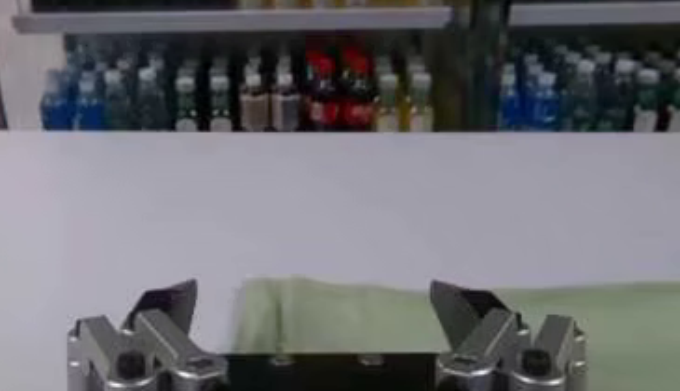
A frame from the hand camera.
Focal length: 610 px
- tabletop visible?
- yep
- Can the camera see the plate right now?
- nope
- camera to the surface at (416, 324) distance pls
- I'd say 0.299m.
